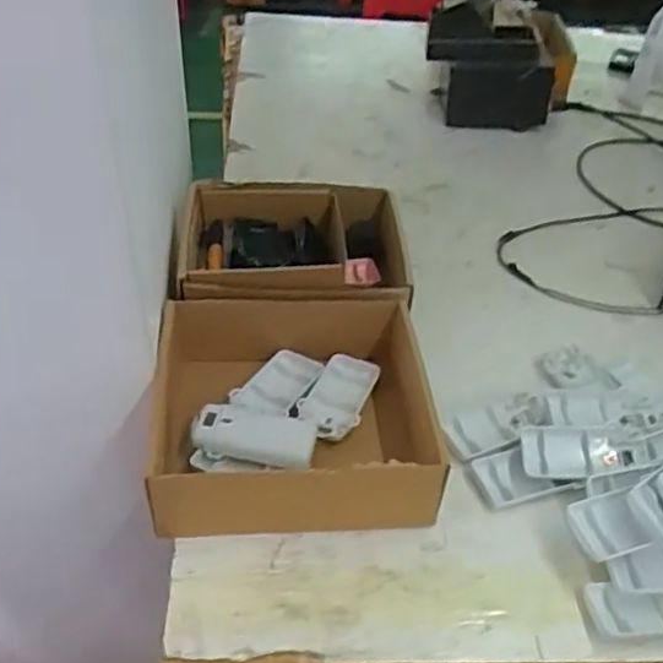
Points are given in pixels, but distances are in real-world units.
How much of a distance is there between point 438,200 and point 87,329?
531 mm

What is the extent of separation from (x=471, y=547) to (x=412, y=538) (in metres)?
0.043

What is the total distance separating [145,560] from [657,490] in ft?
1.504

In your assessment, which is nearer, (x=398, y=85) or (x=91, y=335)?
(x=91, y=335)

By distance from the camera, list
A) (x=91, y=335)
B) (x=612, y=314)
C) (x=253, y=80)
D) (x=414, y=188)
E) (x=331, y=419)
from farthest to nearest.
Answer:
(x=253, y=80)
(x=414, y=188)
(x=612, y=314)
(x=331, y=419)
(x=91, y=335)

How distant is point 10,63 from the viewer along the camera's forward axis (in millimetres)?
243

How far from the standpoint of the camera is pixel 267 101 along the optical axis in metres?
1.049

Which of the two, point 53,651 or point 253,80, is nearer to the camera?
point 53,651

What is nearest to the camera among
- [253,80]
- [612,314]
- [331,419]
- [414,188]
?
[331,419]

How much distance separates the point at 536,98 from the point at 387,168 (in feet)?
0.796

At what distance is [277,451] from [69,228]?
237mm

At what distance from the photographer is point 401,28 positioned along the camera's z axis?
1195 mm

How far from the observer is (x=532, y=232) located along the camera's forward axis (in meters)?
0.833

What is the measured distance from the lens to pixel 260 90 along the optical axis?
1066 millimetres

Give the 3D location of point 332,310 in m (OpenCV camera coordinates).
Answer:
(0.001, -0.017, 0.627)

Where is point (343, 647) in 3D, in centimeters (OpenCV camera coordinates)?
(0.8, 20.1, 45.3)

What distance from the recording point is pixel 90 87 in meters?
0.268

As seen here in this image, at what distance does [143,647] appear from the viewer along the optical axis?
787 mm

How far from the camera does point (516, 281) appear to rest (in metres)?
0.769

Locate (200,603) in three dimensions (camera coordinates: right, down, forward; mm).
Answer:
(-86, 179, 472)

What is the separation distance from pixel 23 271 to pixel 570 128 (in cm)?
82.3

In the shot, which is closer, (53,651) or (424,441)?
(424,441)

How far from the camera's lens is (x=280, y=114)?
3.366 feet
